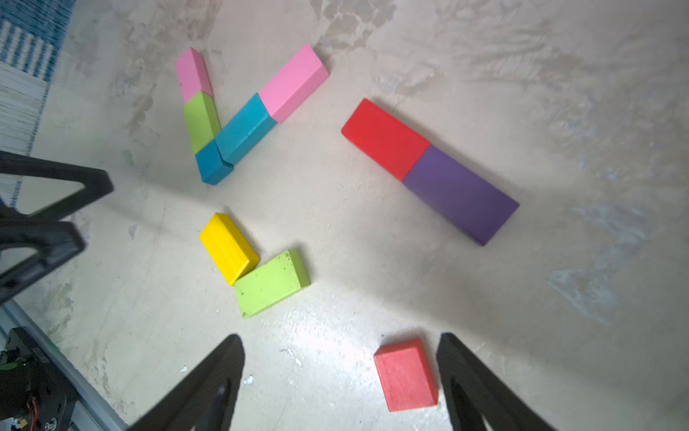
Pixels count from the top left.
Give the 3D distance separating point (419, 211) and the small red square at pixel (406, 375). [cm] 9.9
Looking at this photo, what's the depth of the small red square at pixel (406, 375) (cm)? 14.9
How far into the scene is point (325, 326), counting from the camera (cm)? 18.7
Does point (421, 378) appear closer to the camera than point (80, 35) in this picture? Yes or no? yes
